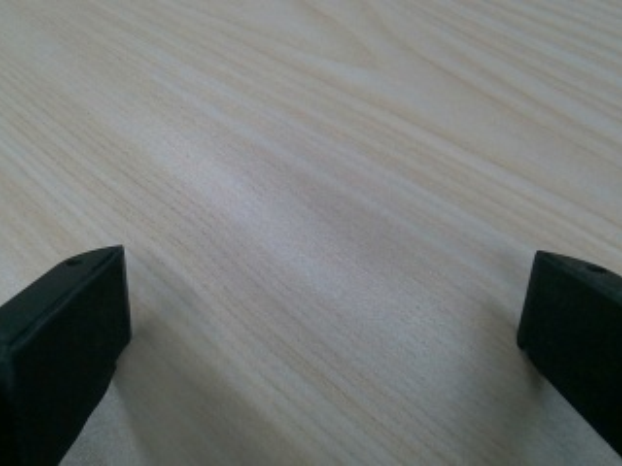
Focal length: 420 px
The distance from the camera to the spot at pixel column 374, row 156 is 125 mm.
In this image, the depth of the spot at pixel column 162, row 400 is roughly 91 mm.
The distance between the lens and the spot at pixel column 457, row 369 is 98 mm.
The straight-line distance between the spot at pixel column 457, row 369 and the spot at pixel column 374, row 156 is 62 mm.
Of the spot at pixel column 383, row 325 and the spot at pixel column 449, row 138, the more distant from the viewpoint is the spot at pixel column 449, row 138.
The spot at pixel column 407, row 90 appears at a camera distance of 138 mm.
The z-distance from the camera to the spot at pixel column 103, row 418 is 88 mm.
